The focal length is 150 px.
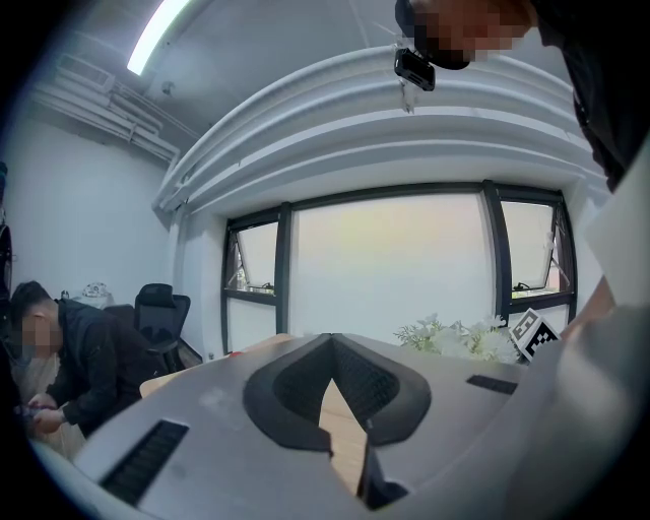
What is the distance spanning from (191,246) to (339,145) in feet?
6.466

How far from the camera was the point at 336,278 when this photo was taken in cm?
116.3

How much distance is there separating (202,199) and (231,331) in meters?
1.631

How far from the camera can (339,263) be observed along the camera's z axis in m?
1.168

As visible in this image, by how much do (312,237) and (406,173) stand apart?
0.853 meters

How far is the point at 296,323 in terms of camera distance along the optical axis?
1.252 m

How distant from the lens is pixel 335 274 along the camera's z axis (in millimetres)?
1170

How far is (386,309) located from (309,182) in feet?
3.411

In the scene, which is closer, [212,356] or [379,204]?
[379,204]

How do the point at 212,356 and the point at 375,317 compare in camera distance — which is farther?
the point at 212,356

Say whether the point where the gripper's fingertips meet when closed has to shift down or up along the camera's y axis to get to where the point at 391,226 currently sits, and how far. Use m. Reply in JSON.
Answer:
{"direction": "up", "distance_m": 0.289}

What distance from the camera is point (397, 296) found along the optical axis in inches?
38.88

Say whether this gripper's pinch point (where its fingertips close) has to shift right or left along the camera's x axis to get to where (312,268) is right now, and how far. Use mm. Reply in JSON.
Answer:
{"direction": "left", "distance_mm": 132}

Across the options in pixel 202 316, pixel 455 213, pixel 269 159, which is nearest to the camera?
pixel 455 213

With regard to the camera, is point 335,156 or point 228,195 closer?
point 335,156

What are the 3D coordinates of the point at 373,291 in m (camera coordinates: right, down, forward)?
(0.324, 0.231, 1.052)

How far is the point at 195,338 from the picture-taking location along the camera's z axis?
1333 mm

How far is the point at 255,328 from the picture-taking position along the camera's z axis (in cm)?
138.8

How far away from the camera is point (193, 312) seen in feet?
4.492

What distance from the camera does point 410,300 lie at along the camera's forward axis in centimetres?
95.1

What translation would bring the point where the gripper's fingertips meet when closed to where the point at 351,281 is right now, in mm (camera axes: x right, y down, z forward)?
(172, 112, 1009)

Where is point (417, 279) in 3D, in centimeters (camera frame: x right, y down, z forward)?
(61.0, 13.7, 94.8)

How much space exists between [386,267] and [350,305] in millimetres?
375

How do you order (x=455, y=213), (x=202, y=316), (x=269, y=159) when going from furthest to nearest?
(x=202, y=316) → (x=269, y=159) → (x=455, y=213)

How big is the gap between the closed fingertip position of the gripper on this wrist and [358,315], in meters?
1.050

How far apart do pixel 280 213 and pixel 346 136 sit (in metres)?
0.830

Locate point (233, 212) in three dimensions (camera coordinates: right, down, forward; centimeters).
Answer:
(-102.0, -50.7, 147.4)
